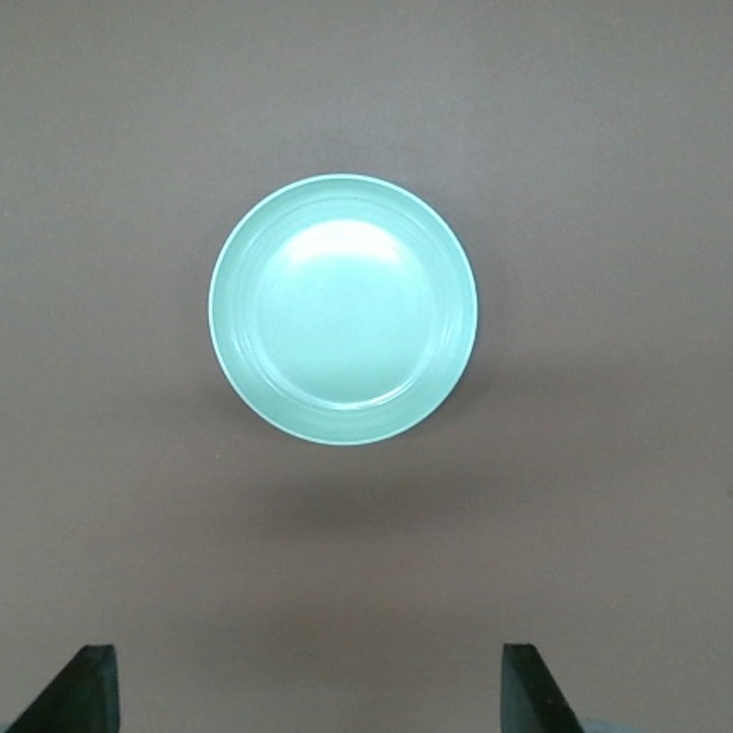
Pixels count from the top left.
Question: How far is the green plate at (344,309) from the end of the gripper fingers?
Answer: 36.1 centimetres

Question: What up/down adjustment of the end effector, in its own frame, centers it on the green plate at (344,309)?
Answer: 11.0 centimetres up

